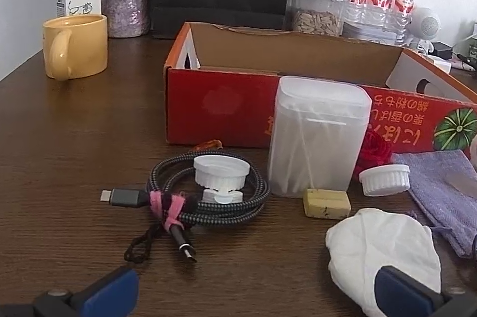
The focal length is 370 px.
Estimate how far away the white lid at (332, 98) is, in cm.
25.3
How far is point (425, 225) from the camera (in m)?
0.27
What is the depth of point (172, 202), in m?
0.23
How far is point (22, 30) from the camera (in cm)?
70.4
